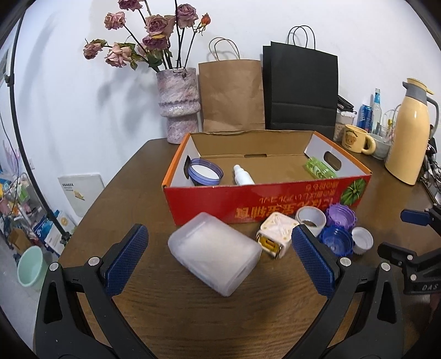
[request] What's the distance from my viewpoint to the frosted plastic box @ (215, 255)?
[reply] It's about 15.0 centimeters away.
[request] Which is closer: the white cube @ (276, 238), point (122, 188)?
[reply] The white cube @ (276, 238), it seems.
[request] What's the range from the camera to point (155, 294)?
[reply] Estimated at 14.2 centimeters.
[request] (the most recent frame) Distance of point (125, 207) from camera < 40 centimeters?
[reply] yes
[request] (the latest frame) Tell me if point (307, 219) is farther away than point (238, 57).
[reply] no
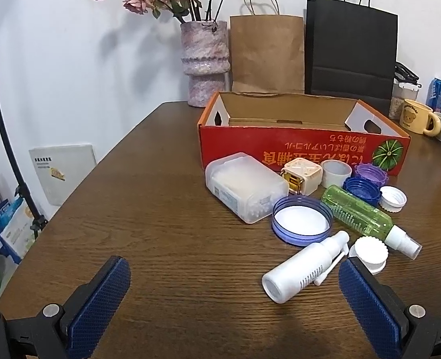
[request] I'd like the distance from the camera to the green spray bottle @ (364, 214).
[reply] The depth is 22.6 centimeters.
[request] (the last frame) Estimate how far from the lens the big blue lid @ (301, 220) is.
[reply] About 25.7 centimeters from the camera.
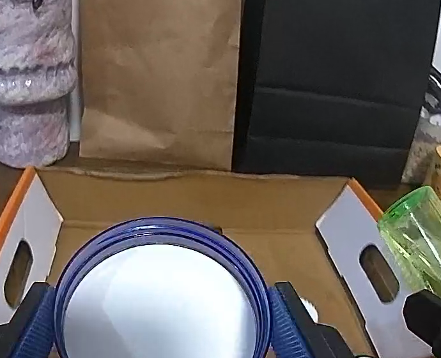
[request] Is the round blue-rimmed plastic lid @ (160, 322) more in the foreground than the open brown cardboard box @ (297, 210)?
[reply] yes
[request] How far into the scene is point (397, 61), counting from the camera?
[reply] Around 46.4 centimeters.
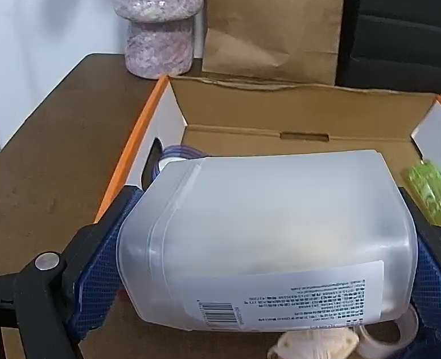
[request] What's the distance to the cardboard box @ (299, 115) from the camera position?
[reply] Maybe 38.2 centimeters.
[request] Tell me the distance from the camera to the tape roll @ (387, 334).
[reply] That's 22.1 centimeters.
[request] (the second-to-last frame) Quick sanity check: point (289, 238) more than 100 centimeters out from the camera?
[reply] no
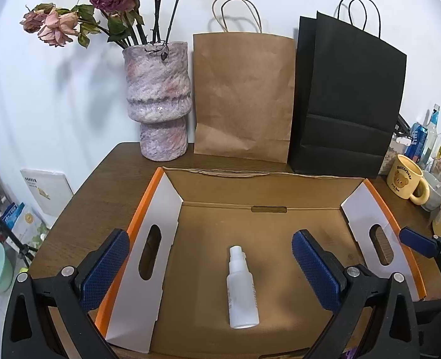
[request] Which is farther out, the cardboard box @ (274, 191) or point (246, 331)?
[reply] the cardboard box @ (274, 191)
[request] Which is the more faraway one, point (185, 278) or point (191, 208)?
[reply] I'd go with point (191, 208).
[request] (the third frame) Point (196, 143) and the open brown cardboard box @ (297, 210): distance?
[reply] 17.1 centimeters
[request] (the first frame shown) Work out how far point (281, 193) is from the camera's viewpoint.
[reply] Depth: 20.2 centimeters.
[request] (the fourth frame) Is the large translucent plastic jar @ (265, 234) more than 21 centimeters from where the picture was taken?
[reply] no
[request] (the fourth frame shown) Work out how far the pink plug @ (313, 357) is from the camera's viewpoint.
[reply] Maybe 18.7 centimeters.
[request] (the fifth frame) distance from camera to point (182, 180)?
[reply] It's roughly 26.6 centimeters from the lens.
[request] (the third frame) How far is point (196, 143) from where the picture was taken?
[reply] Estimated at 51.1 centimeters.
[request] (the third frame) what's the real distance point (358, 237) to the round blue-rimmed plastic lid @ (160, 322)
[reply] Around 28.9 centimeters, point to point.
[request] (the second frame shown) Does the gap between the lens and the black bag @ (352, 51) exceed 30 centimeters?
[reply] yes
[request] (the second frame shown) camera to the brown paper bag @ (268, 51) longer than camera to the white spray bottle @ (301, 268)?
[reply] yes
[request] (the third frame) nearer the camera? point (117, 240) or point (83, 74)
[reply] Point (117, 240) is nearer the lens.
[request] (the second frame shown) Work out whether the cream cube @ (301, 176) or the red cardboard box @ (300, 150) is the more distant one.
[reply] Looks like the red cardboard box.
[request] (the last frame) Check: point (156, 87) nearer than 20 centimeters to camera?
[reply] no
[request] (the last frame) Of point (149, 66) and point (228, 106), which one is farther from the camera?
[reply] That's point (228, 106).
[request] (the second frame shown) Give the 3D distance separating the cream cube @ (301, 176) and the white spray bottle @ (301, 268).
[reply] Best guess: 13.2 centimeters.
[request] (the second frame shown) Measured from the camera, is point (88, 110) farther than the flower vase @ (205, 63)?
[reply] yes
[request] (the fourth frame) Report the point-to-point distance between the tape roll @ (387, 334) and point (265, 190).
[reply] Best guess: 19.5 centimeters.
